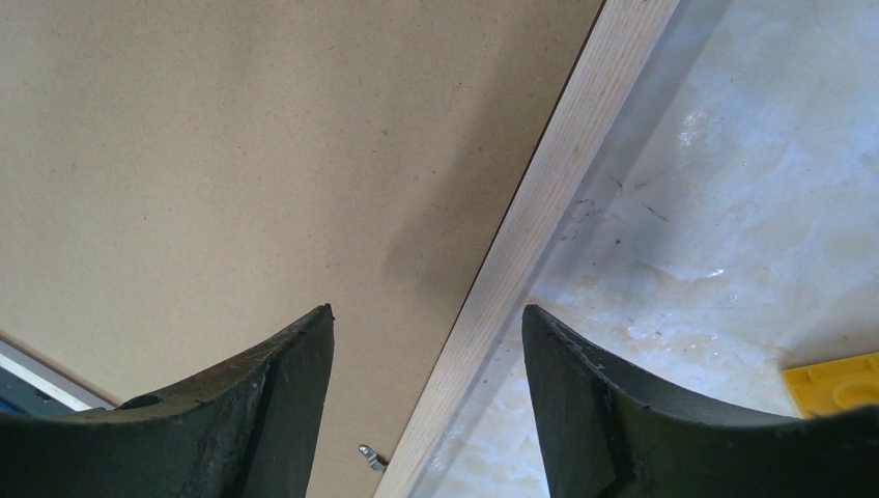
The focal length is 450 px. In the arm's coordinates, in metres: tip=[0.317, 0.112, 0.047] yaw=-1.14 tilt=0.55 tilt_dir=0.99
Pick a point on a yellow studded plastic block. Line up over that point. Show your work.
Yellow studded plastic block: pixel (834, 386)
Spot straight below the gripper: (450, 279)
Error right in the image ~ 0.127 m
Error up in the image ~ -0.014 m
Image right, in the arm's axes = (cos(yaw), sin(yaw)) = (cos(-1.14), sin(-1.14)) = (0.418, -0.909)
Image up, in the arm's axes = (-sin(yaw), cos(yaw)) = (0.909, 0.418)
Move = error right * image right + error up * image up = 0.127 * (0.418, -0.909) + (-0.014) * (0.909, 0.418) = (0.040, -0.121) m
New position = tip + move = (0.317, 0.112) + (0.040, -0.121) = (0.357, -0.009) m
Length of the move = sqrt(0.040**2 + (-0.121)**2) = 0.127 m
Already lined up (within 0.02 m)? 0.127 >= 0.02, so no
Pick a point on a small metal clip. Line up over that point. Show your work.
Small metal clip: pixel (376, 462)
Spot straight below the gripper: (450, 279)
Error right in the image ~ -0.042 m
Error up in the image ~ -0.120 m
Image right, in the arm's axes = (cos(yaw), sin(yaw)) = (cos(-1.14), sin(-1.14)) = (0.418, -0.909)
Image up, in the arm's axes = (-sin(yaw), cos(yaw)) = (0.909, 0.418)
Move = error right * image right + error up * image up = -0.042 * (0.418, -0.909) + (-0.120) * (0.909, 0.418) = (-0.127, -0.012) m
New position = tip + move = (0.317, 0.112) + (-0.127, -0.012) = (0.190, 0.100) m
Length of the move = sqrt((-0.127)**2 + (-0.012)**2) = 0.128 m
Already lined up (within 0.02 m)? 0.128 >= 0.02, so no
